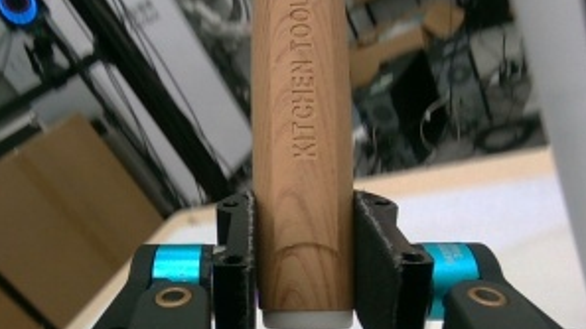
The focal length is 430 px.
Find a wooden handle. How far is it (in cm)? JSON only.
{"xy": [300, 46], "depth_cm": 10.1}
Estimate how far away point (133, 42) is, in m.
1.413
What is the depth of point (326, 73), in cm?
9.9
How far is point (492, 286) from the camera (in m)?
0.069
